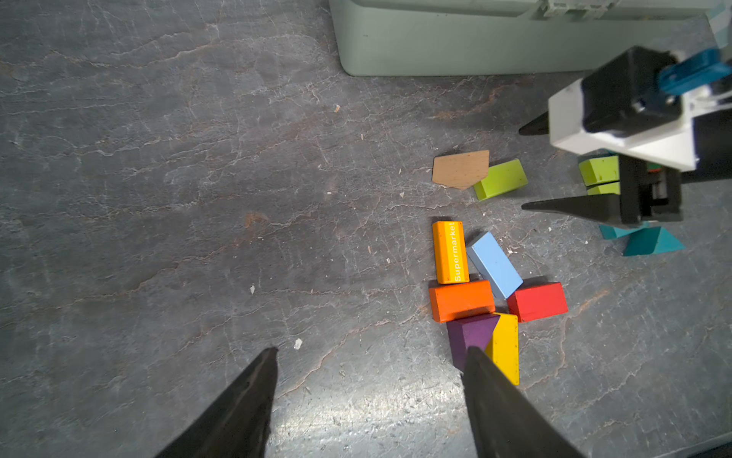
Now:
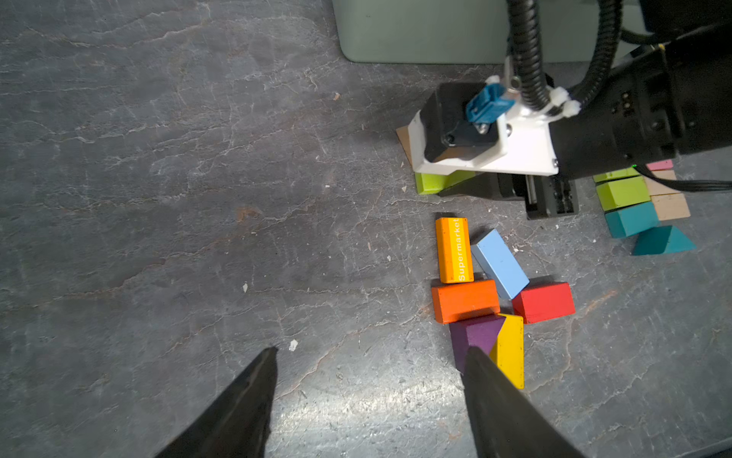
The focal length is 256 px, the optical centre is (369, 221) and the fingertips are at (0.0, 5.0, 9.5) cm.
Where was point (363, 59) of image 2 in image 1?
[362, 73]
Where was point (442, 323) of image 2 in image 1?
[440, 322]
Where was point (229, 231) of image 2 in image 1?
[237, 236]
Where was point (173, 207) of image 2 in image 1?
[185, 214]
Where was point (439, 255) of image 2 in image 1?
[436, 257]
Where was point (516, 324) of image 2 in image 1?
[510, 323]
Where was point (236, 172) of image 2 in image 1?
[244, 181]
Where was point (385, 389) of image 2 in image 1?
[385, 385]
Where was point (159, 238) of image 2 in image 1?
[172, 243]
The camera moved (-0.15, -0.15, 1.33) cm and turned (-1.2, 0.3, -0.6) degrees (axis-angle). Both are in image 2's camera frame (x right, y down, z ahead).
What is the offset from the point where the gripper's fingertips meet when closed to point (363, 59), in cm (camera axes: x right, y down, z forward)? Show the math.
Same point in image 1: (362, 73)
Lens distortion: small
Corrected for the turn = (362, 73) rotated by (1.2, -0.3, 0.6) degrees = (362, 66)
Disparity in y = 66 - 59 = 7 px, too small to triangulate
Depth by eye: about 26.4 cm
Right of the camera: about -0.6 cm
Down from the camera: about -15.7 cm
From the fingertips = (right, down, depth) - fingertips = (-0.6, -15.7, 26.4) - (0.0, 5.0, 9.5) = (-0.6, -20.7, 16.9) cm
Between the fingers? no
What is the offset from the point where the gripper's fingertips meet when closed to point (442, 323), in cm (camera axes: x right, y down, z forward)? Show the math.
Same point in image 1: (440, 322)
Lens distortion: small
Corrected for the turn = (440, 322) rotated by (1.2, -0.3, 0.6) degrees = (437, 316)
Disparity in y = 316 - 323 = -7 px, too small to triangulate
Depth by eye: about 23.1 cm
Right of the camera: about 6.7 cm
Down from the camera: about 8.6 cm
From the fingertips = (right, down, depth) - fingertips = (6.7, 8.6, 23.1) - (0.0, 5.0, 9.5) = (6.7, 3.6, 13.6) cm
Between the fingers? no
